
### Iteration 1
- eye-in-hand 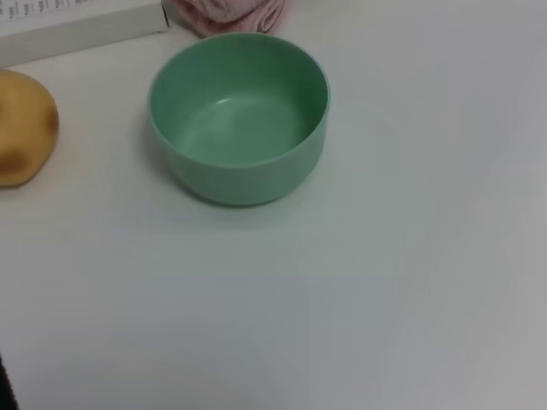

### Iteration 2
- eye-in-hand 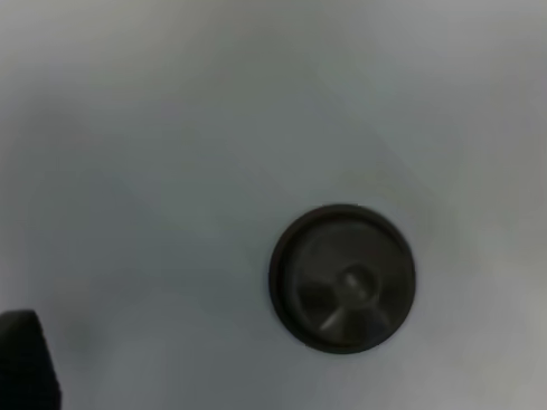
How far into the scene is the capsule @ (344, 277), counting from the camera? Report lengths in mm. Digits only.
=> 153
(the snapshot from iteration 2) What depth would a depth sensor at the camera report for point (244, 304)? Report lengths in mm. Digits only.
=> 156
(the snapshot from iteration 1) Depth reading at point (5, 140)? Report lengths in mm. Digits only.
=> 398
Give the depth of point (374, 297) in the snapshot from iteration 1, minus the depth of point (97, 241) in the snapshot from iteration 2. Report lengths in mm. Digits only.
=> 220
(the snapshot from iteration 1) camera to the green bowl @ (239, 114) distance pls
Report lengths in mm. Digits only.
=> 451
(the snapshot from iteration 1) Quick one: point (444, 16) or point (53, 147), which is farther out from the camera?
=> point (444, 16)
